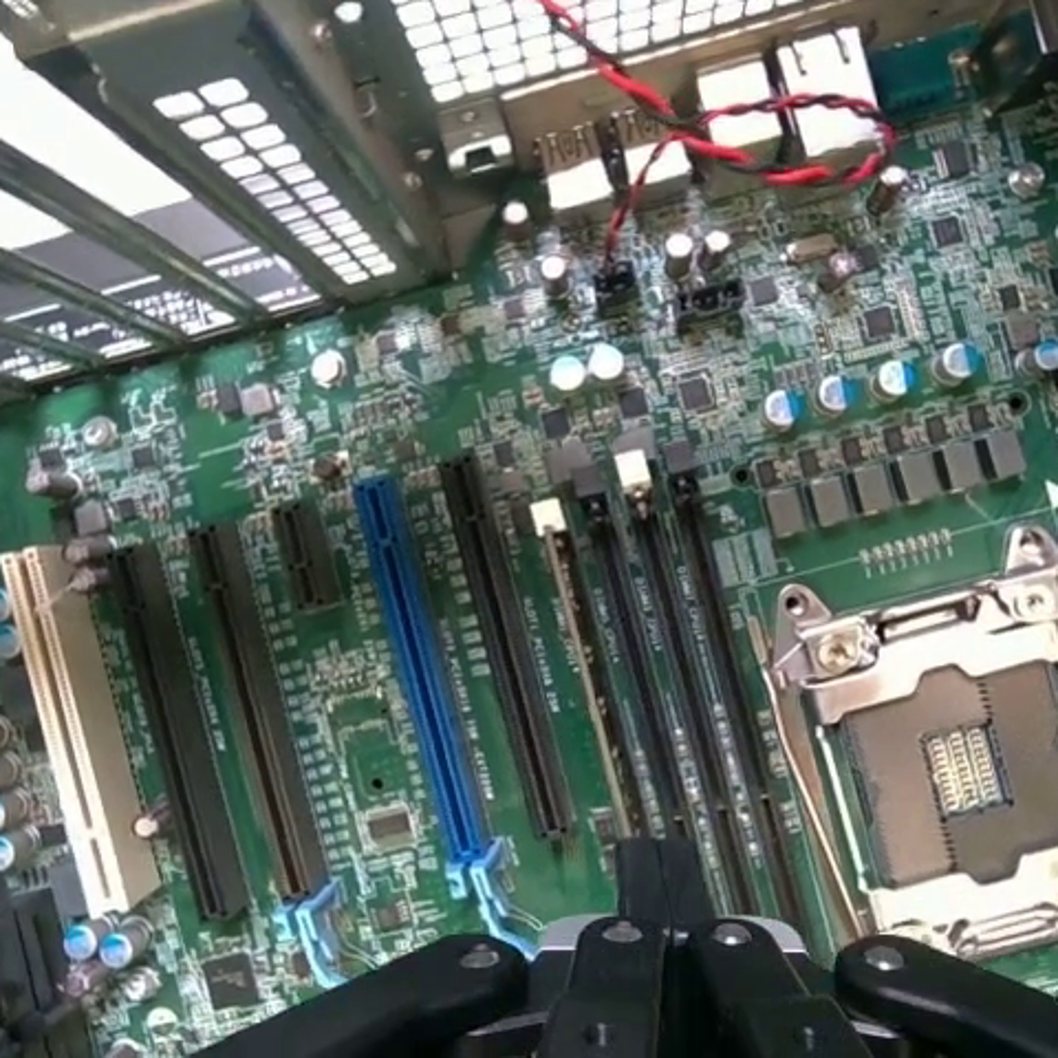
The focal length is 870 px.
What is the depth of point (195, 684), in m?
0.208
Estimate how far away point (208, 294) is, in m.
0.183
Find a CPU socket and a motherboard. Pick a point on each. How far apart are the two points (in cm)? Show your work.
CPU socket: at (955, 737), depth ~ 20.2 cm
Motherboard: at (514, 567), depth ~ 20.6 cm
Difference across the image ~ 11.1 cm
Depth difference = 20.6 - 20.2 = 0.4 cm
Total distance = sqrt(difference across the image**2 + depth difference**2) = sqrt(11.1**2 + 0.4**2) = 11.1 cm
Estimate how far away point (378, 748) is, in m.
0.208
